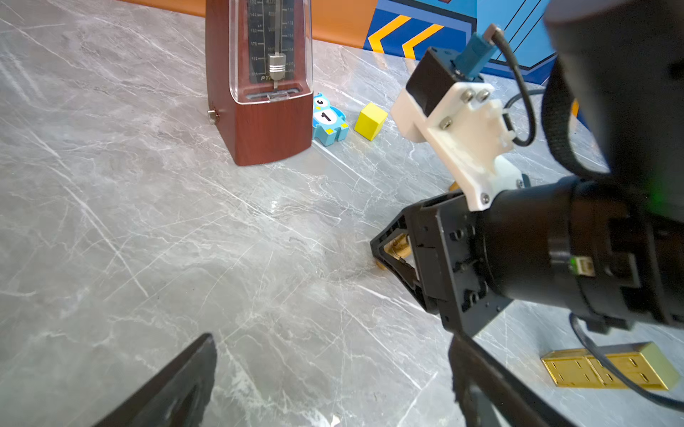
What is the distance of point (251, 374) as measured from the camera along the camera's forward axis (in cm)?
16.6

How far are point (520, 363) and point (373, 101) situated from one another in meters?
0.356

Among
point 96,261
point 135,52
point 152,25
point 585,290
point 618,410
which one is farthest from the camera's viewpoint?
point 152,25

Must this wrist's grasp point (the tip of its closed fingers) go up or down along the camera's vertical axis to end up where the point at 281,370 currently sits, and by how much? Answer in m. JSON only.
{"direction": "down", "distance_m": 0.058}

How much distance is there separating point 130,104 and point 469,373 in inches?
13.96

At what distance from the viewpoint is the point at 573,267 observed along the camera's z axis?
0.320 ft

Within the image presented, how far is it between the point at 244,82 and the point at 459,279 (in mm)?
210

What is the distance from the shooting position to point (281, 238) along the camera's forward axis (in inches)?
8.81

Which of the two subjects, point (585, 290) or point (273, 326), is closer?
point (585, 290)

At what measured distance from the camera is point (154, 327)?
0.543 feet

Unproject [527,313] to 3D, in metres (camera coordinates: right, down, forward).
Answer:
(0.204, 0.104, 0.253)

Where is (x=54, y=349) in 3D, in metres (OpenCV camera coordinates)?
(-0.173, 0.082, 0.147)

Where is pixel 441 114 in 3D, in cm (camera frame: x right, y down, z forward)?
(6.3, -5.2, 14.1)

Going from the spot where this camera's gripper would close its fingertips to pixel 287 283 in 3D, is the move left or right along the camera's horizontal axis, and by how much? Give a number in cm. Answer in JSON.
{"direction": "left", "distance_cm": 4.0}

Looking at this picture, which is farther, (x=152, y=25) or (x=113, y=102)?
(x=152, y=25)

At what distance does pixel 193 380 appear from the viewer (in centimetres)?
7.7

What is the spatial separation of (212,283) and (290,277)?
0.060m

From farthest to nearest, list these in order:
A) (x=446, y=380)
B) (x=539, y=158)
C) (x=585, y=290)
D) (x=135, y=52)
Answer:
(x=539, y=158)
(x=135, y=52)
(x=446, y=380)
(x=585, y=290)

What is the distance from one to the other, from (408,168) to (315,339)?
229 millimetres

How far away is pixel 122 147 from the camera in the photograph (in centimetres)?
22.8

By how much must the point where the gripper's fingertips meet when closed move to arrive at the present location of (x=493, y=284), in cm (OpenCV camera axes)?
(8.6, -1.2, 3.5)

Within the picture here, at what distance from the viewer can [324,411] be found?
16.6 centimetres

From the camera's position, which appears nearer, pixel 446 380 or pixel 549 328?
pixel 446 380

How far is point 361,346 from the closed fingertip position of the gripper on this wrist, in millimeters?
115

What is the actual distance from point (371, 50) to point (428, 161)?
1.052 ft

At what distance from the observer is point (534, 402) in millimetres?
62

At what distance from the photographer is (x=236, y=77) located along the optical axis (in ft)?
0.651
